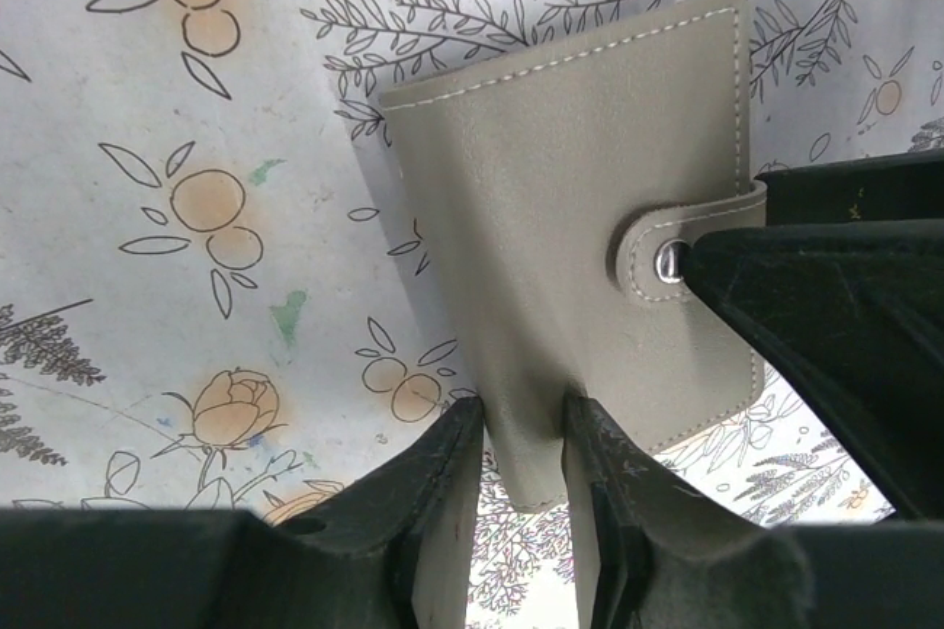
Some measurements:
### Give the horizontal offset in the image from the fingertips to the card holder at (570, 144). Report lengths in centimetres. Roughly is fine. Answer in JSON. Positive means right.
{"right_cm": 1}

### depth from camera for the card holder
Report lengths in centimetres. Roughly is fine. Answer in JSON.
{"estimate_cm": 12}

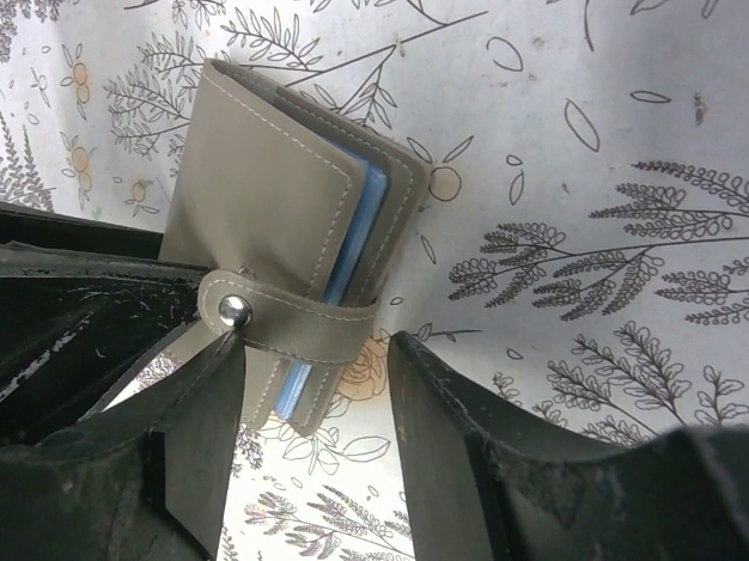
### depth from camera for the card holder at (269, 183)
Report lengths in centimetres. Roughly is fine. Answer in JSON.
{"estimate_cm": 15}

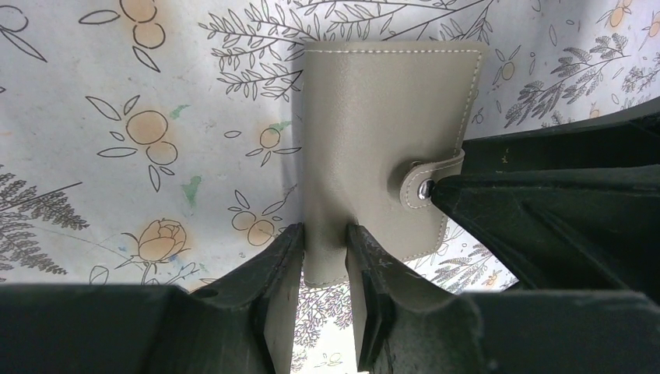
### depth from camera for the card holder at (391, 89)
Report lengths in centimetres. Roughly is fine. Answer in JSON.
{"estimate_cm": 13}

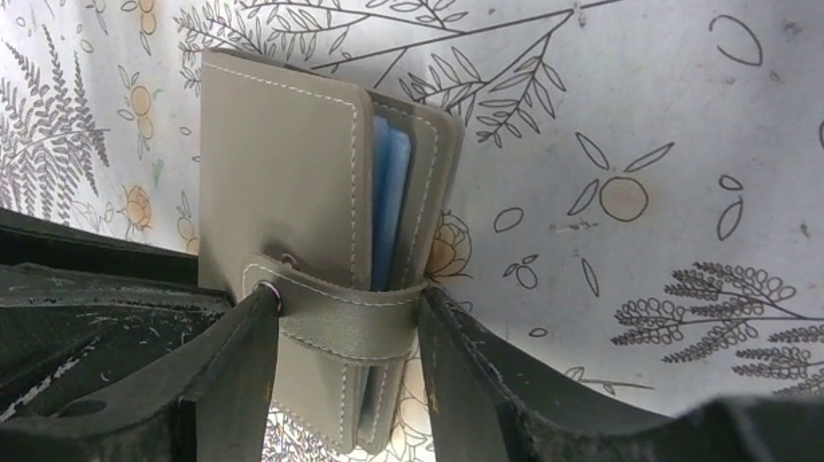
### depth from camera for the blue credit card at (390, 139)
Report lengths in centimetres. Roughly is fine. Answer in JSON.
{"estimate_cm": 14}

